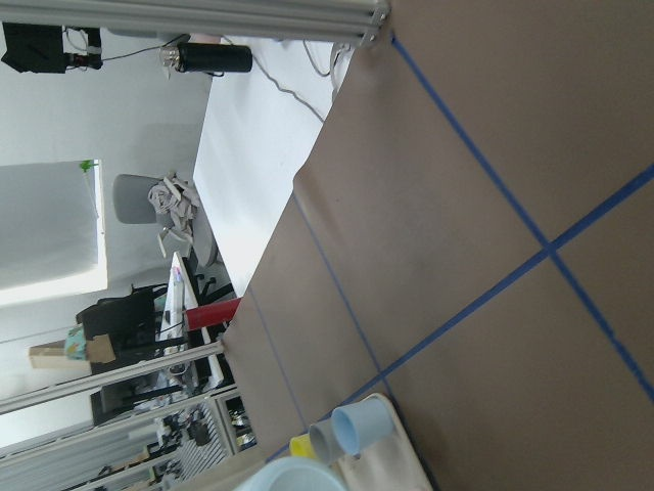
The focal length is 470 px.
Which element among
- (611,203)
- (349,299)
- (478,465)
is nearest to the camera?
(611,203)

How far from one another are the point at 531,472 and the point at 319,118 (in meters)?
0.756

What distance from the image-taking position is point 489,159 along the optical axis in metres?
0.535

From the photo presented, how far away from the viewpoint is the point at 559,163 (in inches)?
18.32

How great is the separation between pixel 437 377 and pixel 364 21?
0.497 meters

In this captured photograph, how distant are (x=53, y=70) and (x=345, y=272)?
93.3 cm

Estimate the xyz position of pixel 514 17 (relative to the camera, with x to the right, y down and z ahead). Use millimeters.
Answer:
(189, -230, 480)

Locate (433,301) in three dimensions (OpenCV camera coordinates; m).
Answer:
(0.146, 0.079, 0.654)

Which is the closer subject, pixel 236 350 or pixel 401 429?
pixel 401 429

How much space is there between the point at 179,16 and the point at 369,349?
0.572m

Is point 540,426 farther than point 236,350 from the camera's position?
No

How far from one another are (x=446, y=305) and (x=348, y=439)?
30.5cm

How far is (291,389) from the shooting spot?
3.739 feet

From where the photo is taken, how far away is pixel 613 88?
1.349 ft

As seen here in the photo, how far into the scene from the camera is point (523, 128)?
0.492 m

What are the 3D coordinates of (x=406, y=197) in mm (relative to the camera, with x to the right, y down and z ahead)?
(110, -65, 666)

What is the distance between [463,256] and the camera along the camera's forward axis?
1.944 feet

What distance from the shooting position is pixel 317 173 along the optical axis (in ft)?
2.823

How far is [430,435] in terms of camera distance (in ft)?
2.329

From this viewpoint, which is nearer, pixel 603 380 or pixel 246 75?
pixel 603 380

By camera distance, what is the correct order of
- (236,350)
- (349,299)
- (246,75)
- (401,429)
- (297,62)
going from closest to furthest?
(401,429) < (349,299) < (297,62) < (246,75) < (236,350)

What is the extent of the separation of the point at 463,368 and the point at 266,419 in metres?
0.854

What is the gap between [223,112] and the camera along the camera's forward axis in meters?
1.488
